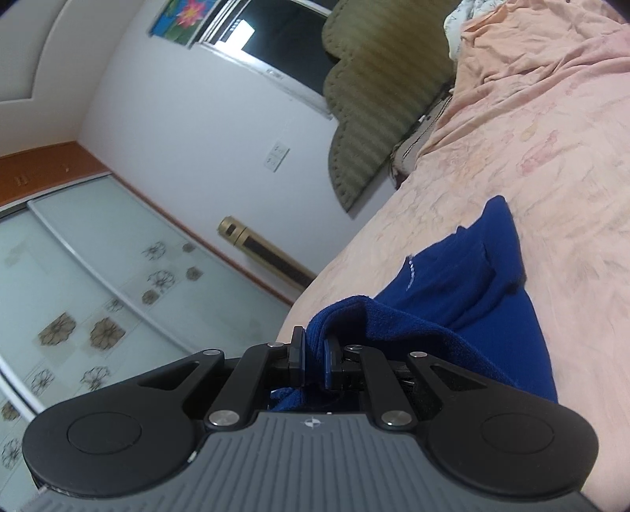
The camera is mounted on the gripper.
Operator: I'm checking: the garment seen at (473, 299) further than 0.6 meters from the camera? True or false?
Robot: False
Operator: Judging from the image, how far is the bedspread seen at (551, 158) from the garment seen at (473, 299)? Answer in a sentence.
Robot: The straight-line distance between the bedspread seen at (551, 158) and the garment seen at (473, 299) is 0.20 meters.
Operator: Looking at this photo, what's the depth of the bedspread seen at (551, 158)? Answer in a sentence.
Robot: From the viewpoint of this photo, the bedspread seen at (551, 158) is 0.24 meters away.
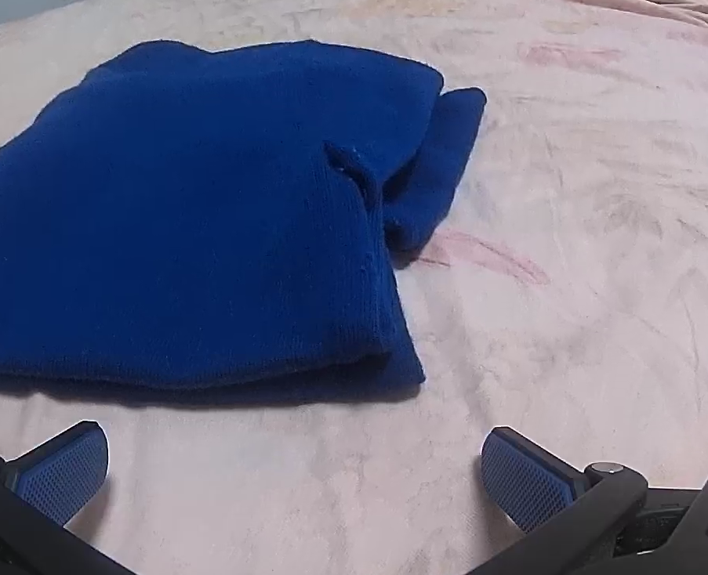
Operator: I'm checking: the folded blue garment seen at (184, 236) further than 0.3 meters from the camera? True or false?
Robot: False
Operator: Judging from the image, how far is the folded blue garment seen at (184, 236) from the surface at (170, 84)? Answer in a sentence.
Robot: The straight-line distance between the folded blue garment seen at (184, 236) and the surface at (170, 84) is 0.13 meters.
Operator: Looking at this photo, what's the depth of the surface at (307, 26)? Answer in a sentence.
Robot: From the viewpoint of this photo, the surface at (307, 26) is 0.46 meters away.
